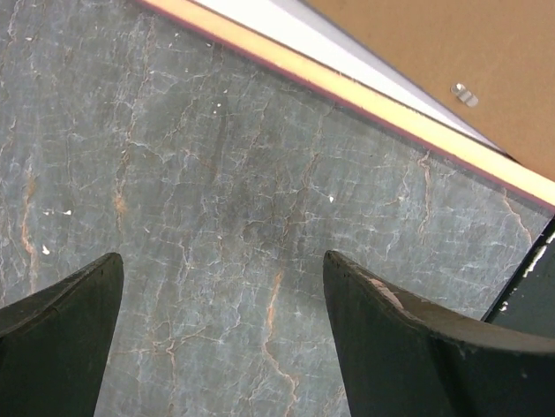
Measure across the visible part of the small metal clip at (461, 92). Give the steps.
Actual size ≈ 2.3 cm
Edges: (453, 85), (475, 105)
Size in the image = √((475 − 453)² + (105 − 85)²) = 30 px
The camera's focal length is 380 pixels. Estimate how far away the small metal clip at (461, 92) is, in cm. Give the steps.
Distance = focal length × actual size ÷ size in the image = 380 × 2.3 ÷ 30 = 29.1 cm
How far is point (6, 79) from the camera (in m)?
0.387
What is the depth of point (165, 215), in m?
0.365
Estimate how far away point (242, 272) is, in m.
0.356
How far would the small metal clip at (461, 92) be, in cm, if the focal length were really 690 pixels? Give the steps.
Distance = focal length × actual size ÷ size in the image = 690 × 2.3 ÷ 30 = 52.9 cm
